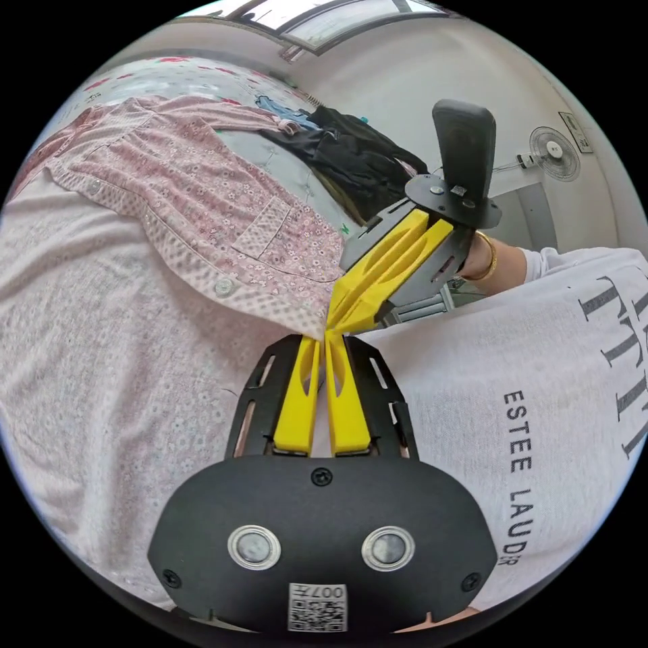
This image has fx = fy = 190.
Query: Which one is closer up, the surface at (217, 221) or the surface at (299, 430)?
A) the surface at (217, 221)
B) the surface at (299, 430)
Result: B
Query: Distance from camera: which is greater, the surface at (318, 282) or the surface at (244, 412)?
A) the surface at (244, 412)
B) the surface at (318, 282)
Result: B
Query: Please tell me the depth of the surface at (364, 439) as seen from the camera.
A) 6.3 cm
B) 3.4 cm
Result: A
